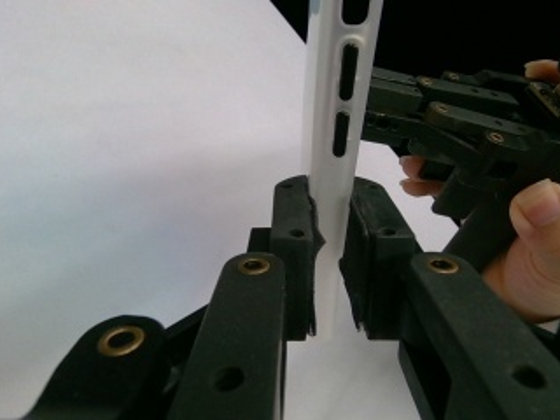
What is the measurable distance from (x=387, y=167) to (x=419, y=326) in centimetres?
40.8

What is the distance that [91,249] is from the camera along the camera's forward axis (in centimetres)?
19.6

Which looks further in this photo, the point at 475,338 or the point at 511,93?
the point at 511,93

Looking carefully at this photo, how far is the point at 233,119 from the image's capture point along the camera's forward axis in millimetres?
328

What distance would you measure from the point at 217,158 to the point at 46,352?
0.17m

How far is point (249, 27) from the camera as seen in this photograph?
44.6 centimetres

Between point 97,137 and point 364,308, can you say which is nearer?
point 364,308

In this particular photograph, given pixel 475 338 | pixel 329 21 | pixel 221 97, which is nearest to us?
pixel 475 338

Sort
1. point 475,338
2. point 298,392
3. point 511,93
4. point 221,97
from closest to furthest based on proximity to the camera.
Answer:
point 475,338 < point 511,93 < point 298,392 < point 221,97

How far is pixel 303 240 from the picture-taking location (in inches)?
3.19

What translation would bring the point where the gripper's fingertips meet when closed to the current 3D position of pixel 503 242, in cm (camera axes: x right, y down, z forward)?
(10.3, 1.5, 8.5)

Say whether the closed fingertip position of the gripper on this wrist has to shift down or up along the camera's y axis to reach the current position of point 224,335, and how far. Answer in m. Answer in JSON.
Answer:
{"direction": "down", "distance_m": 0.017}

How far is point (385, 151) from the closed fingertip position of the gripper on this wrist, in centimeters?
39.8

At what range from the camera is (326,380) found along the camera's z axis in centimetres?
23.5

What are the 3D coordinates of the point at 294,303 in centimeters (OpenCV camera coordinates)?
(0.3, 2.0, 8.2)

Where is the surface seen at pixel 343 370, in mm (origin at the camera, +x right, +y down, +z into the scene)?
(42, 106, 248)

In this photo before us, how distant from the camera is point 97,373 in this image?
0.05 m

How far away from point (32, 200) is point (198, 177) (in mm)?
101

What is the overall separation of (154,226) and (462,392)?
0.20m

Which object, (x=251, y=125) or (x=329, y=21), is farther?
(x=251, y=125)

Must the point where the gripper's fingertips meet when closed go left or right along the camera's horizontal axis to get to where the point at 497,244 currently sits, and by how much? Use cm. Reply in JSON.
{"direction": "right", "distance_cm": 10.1}

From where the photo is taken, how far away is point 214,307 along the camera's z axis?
0.06m

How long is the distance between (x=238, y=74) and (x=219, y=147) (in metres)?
0.12

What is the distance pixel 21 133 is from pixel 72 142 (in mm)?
24

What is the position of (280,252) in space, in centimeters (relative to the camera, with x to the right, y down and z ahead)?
(0.0, 0.9, 8.2)

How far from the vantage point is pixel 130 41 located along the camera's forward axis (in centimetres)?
30.3

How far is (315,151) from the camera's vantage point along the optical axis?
0.10m
